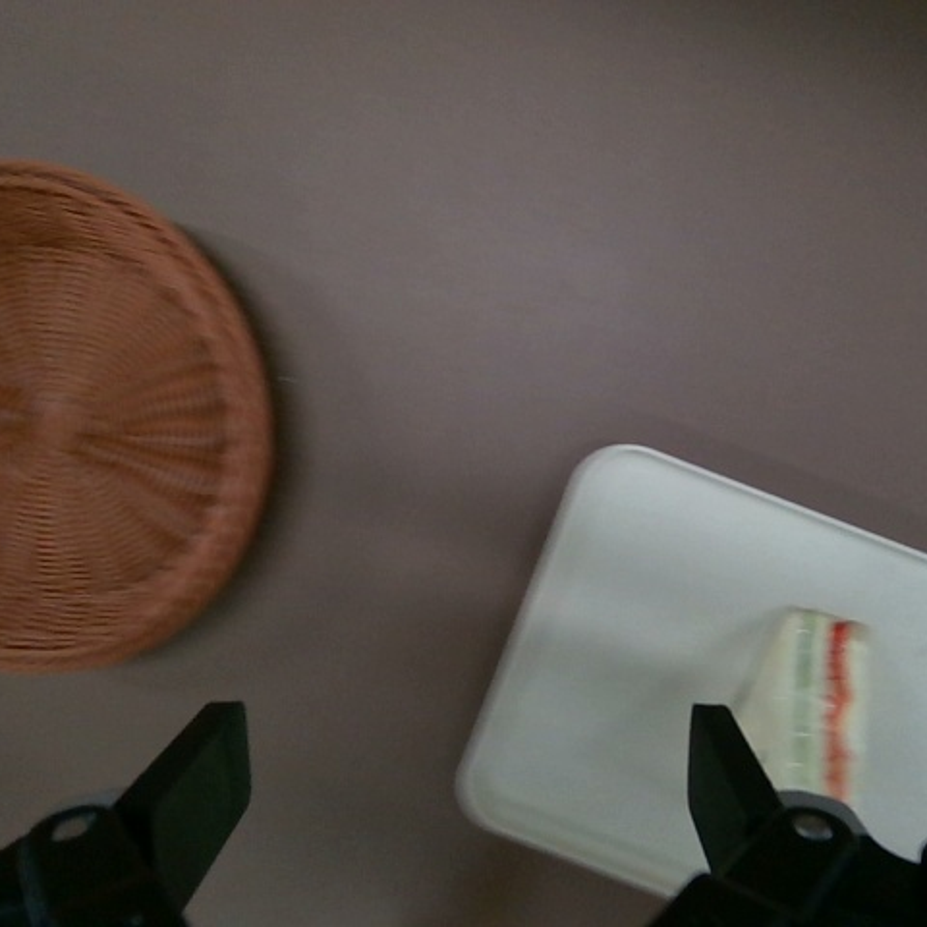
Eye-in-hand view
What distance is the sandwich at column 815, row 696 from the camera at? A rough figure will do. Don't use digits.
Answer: Forty-two centimetres
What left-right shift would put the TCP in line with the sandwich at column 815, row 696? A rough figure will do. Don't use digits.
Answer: Seventeen centimetres right
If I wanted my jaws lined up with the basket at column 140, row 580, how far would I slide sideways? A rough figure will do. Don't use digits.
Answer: Twenty-three centimetres left
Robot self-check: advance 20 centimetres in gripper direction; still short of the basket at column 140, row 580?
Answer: Yep
